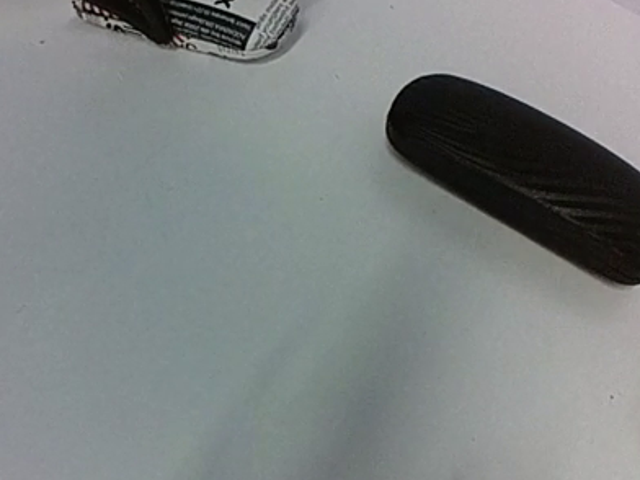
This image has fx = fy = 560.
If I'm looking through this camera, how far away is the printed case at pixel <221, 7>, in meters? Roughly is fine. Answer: About 0.31 meters from the camera.
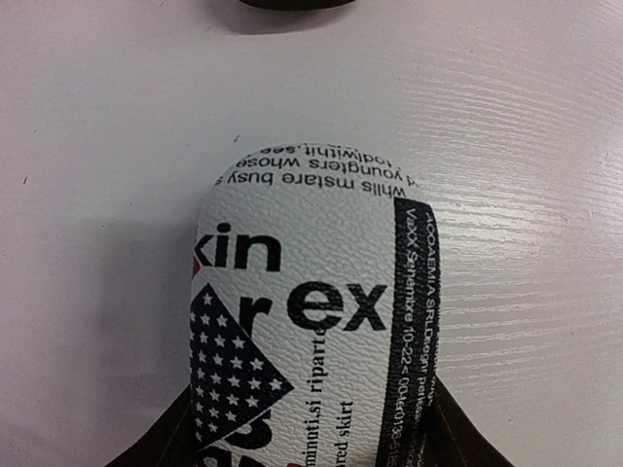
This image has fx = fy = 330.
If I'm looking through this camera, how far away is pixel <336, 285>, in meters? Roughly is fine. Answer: About 0.07 meters from the camera.
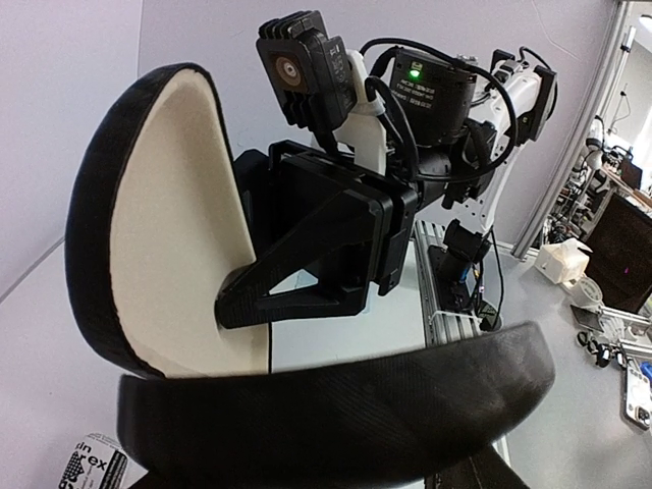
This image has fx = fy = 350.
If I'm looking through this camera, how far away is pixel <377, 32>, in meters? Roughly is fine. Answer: About 0.61 meters from the camera.
